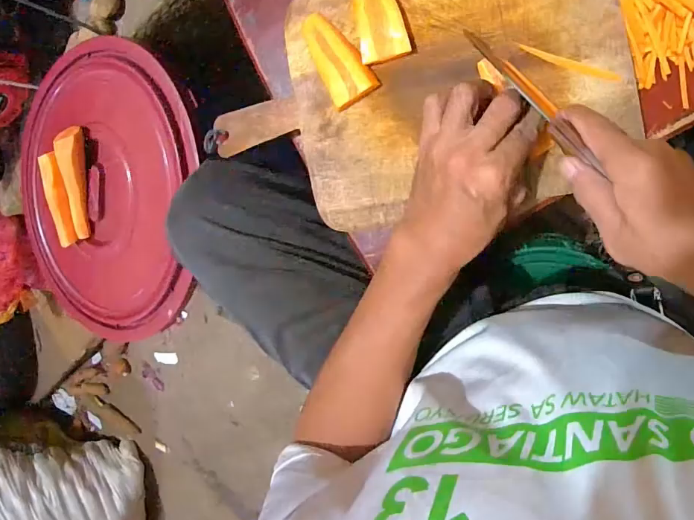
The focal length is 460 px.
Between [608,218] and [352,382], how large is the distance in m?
0.241

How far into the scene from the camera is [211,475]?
1215 mm

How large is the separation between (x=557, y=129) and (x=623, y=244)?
0.088 m

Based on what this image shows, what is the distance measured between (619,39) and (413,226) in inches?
9.14

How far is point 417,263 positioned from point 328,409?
0.151m

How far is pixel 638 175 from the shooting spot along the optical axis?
0.218 metres

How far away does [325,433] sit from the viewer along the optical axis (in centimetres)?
38.2

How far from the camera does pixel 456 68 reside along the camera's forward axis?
0.344 metres

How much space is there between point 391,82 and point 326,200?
0.117 metres

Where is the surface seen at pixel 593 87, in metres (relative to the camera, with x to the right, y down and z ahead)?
(0.191, -0.142, 0.309)

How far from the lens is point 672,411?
0.202m

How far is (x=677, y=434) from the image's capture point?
0.185 m

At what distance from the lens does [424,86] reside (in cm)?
35.9

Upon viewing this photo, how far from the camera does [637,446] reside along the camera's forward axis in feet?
0.616

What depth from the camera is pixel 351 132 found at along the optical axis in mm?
387

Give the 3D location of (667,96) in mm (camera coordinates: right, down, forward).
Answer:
(272, -149, 310)

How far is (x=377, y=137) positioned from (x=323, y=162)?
0.183 feet

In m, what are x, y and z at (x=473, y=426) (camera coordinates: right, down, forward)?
(0.072, 0.103, 0.259)
